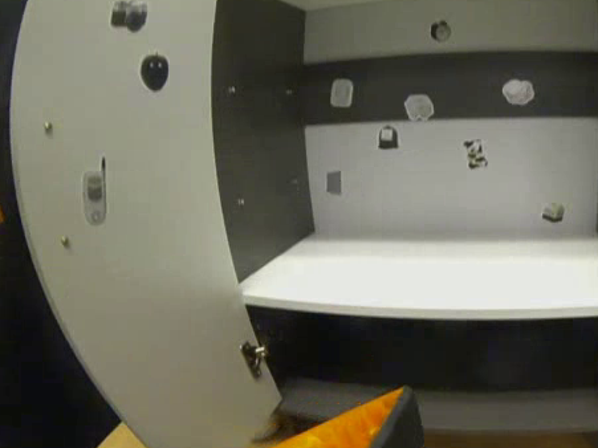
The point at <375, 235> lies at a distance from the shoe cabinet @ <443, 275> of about 9 inches.
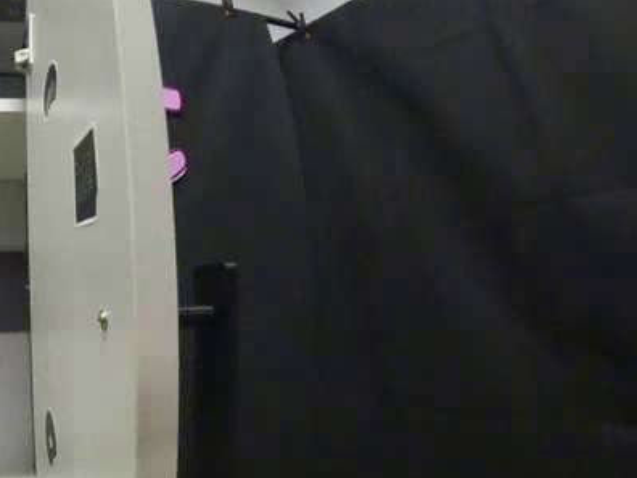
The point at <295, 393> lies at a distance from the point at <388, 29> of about 35 inches.
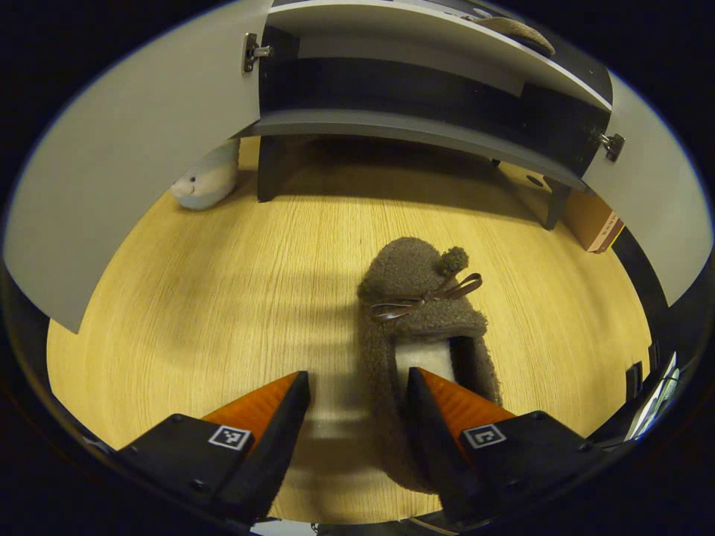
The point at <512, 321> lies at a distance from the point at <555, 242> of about 8 inches.
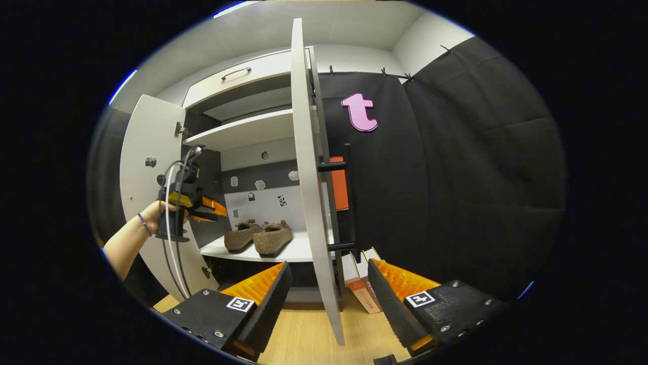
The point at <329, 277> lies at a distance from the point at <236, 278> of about 27 inches.
